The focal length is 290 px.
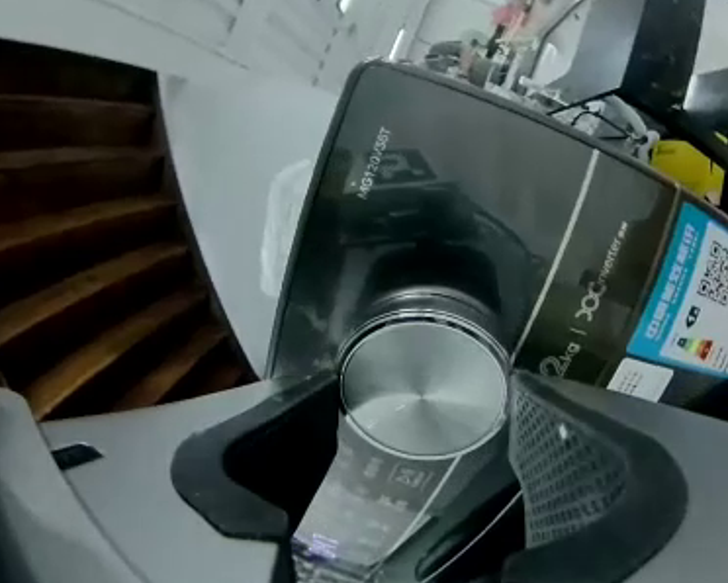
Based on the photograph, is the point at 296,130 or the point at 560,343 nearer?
the point at 560,343

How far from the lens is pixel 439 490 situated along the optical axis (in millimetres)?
133

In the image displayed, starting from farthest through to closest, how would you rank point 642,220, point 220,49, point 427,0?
1. point 427,0
2. point 220,49
3. point 642,220

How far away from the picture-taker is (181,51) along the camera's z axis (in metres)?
1.277

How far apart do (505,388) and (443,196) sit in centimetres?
7.0

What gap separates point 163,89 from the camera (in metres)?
1.399

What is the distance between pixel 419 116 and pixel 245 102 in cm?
195.1

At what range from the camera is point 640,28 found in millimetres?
231

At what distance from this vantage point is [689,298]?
79 mm

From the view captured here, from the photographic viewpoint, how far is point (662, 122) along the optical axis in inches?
12.24

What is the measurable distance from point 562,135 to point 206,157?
6.431 feet

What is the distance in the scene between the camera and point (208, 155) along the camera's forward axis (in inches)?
62.28

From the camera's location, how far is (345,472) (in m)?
0.141

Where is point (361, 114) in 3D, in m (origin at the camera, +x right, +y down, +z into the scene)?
(-0.003, -0.060, 0.089)

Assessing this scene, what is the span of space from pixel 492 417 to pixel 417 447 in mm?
29

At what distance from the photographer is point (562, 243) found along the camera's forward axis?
8.6 cm

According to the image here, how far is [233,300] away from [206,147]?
0.932 m

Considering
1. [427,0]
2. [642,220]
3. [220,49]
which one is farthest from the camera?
[427,0]

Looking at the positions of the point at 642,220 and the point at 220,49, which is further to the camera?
the point at 220,49

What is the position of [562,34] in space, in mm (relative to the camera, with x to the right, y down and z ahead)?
(658, -867, 615)

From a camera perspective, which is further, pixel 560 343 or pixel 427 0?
pixel 427 0

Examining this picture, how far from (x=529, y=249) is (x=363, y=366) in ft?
0.225

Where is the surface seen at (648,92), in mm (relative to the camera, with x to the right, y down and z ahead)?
(480, -322, 281)
